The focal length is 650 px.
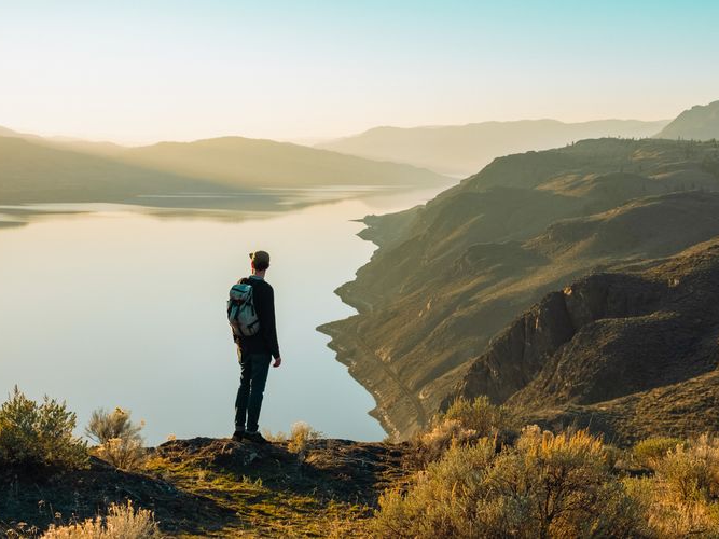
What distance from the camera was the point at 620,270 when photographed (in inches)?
1758

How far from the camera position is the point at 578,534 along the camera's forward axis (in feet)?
17.9

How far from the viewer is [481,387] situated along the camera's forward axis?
3506 centimetres

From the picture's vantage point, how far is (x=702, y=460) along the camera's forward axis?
8338mm

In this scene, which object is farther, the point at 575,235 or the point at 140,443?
the point at 575,235

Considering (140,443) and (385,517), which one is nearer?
(385,517)

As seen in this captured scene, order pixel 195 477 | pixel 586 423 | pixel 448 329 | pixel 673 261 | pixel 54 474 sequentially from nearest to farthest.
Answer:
pixel 54 474
pixel 195 477
pixel 586 423
pixel 673 261
pixel 448 329

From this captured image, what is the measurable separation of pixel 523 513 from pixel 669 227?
59.8 m

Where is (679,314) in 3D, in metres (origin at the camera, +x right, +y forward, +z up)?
(12.39, 24.82, -1.73)

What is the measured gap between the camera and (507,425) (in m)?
11.6

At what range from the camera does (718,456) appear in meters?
8.58

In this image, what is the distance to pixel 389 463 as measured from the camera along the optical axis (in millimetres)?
10117

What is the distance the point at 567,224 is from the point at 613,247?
10292 mm

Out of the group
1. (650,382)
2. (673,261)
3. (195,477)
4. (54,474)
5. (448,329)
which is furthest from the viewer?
(448,329)

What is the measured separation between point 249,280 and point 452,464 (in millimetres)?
4512

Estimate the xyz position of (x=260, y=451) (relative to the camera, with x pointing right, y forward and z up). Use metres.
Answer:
(-1.48, 9.70, -2.71)

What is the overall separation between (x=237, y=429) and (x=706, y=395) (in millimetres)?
14351

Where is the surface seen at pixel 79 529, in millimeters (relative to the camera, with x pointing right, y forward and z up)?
(-2196, 5129, -2042)

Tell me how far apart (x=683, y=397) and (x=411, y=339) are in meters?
47.7

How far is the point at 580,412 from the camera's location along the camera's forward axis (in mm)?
18697

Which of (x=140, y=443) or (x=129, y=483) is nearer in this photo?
(x=129, y=483)

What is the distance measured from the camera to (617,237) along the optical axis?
61.0 meters

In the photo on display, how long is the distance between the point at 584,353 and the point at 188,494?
2156 cm
